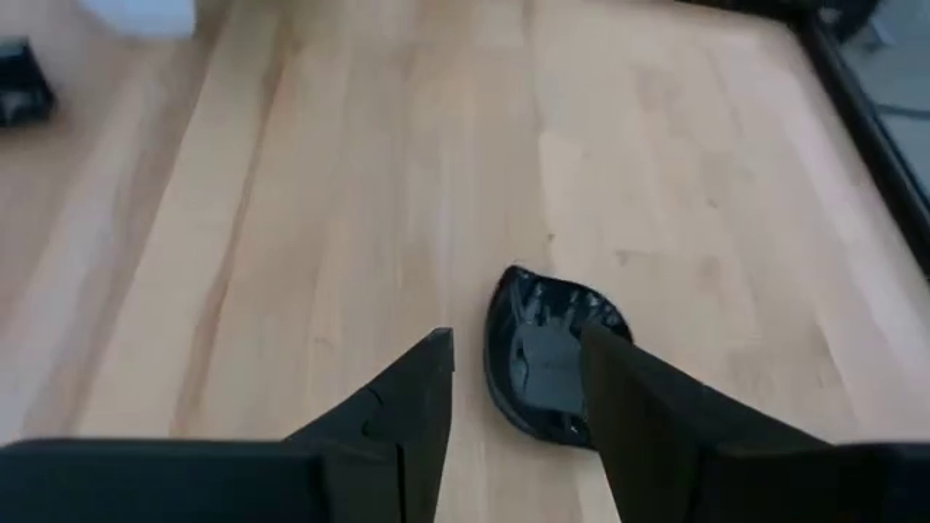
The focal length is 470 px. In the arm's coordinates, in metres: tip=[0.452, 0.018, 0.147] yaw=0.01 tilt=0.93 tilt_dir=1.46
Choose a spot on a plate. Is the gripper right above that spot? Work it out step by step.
Plate: pixel (552, 356)
Spot straight below the gripper: (442, 457)
Offset right in the picture ≈ 0.050 m
Offset up in the picture ≈ 0.043 m
Picture right, in the arm's axes = (cos(yaw), sin(yaw)) = (cos(0.01), sin(0.01)) = (1.000, 0.010)
Picture up, in the arm's axes = (-sin(yaw), cos(yaw)) = (-0.010, 1.000)
Move = offset right × picture right + offset up × picture up = 0.050 × (1.000, 0.010) + 0.043 × (-0.010, 1.000) = (0.050, 0.043) m
Target = tip + move = (0.452, 0.018) + (0.050, 0.043) = (0.502, 0.061) m
Distance to move = √(0.050² + 0.043²) = 0.066 m
Lined up (within 0.02 m)? 0.066 ≥ 0.02, so no
